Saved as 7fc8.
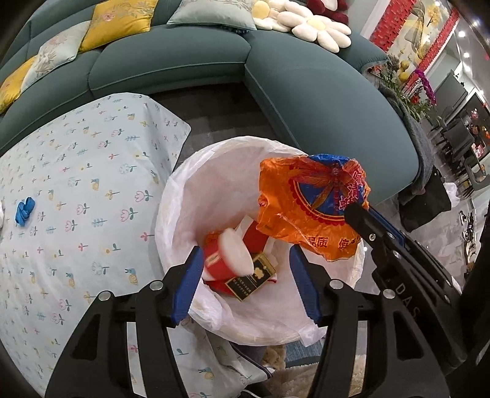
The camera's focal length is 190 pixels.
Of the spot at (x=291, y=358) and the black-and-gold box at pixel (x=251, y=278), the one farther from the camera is the spot at (x=291, y=358).
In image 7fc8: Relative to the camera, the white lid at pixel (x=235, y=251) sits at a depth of 30.6 cm.
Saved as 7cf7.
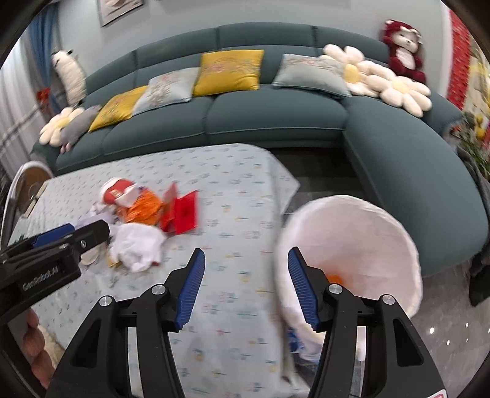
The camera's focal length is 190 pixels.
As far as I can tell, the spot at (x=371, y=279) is 32.0 cm from the camera.
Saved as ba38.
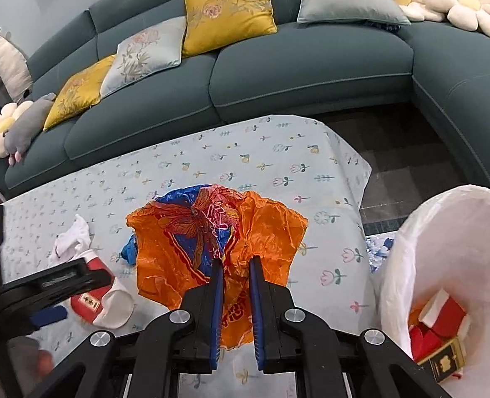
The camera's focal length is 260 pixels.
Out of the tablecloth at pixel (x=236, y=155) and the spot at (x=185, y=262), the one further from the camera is the tablecloth at pixel (x=236, y=155).
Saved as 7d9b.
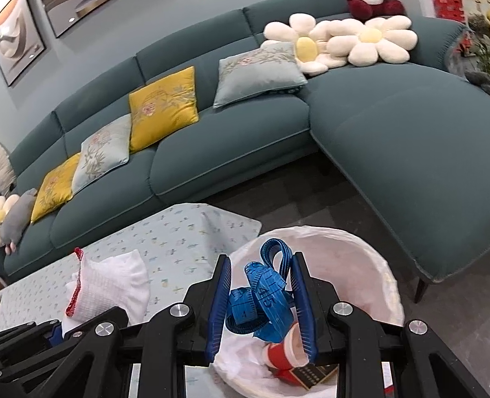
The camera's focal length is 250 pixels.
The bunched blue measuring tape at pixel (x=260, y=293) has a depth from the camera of 10.1 cm.
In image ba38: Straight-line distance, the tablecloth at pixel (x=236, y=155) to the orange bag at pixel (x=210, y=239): 26.6 cm.
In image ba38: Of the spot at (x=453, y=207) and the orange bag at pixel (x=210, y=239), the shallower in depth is the orange bag at pixel (x=210, y=239).
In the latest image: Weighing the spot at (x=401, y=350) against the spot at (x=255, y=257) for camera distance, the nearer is the spot at (x=401, y=350).
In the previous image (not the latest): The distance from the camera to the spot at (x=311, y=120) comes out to 38.6 cm.
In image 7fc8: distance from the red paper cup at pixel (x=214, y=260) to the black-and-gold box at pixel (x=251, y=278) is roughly 8.0 cm
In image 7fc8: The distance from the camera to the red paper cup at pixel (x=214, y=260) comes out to 30.5 cm.
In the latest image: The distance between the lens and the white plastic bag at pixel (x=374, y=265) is 27.9 cm.
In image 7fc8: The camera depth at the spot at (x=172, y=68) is 57.3 cm.
